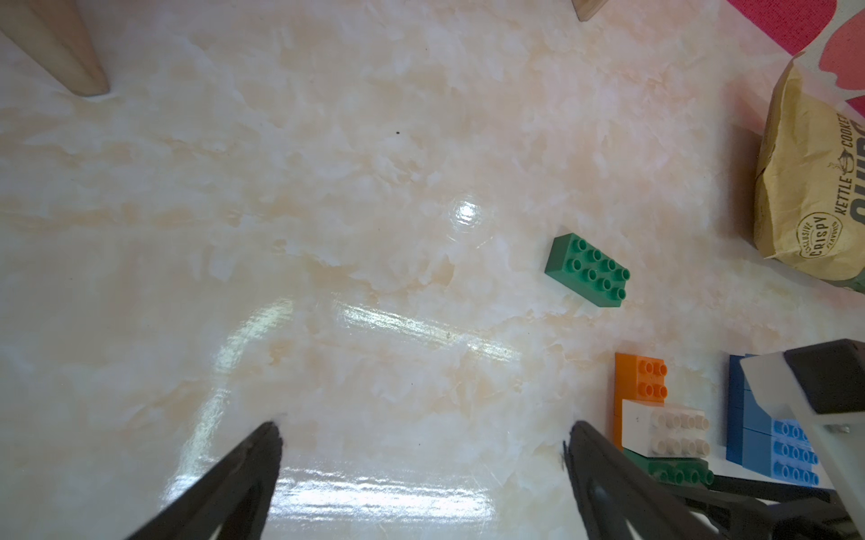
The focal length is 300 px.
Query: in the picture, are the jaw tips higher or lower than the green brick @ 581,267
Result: lower
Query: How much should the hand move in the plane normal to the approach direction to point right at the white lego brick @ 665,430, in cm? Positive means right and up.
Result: [17.2, -11.1]
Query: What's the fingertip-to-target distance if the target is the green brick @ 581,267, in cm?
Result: 18.6
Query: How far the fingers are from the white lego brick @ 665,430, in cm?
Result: 22.0
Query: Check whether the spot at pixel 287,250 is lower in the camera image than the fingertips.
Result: no
